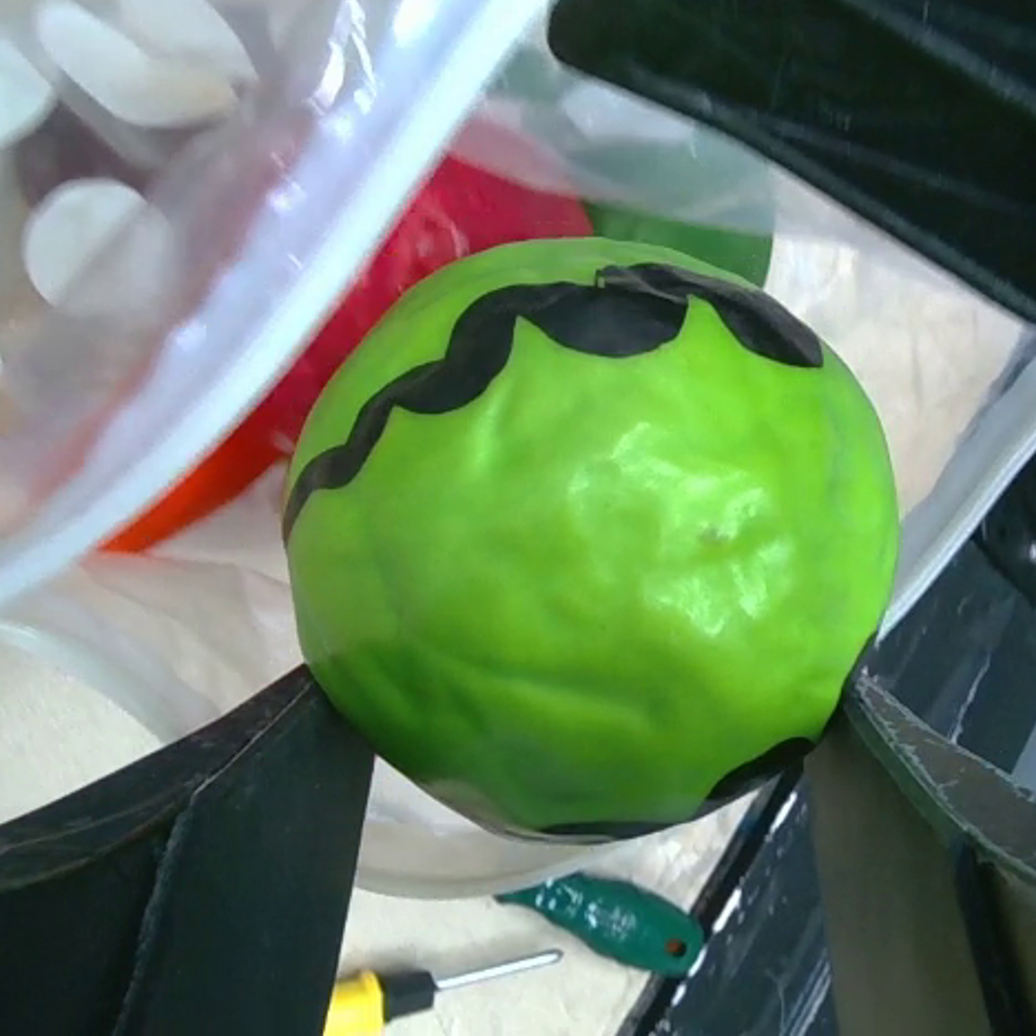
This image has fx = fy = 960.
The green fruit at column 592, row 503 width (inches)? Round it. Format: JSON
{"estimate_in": 3}

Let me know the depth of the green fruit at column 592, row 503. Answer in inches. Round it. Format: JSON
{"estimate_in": 4}

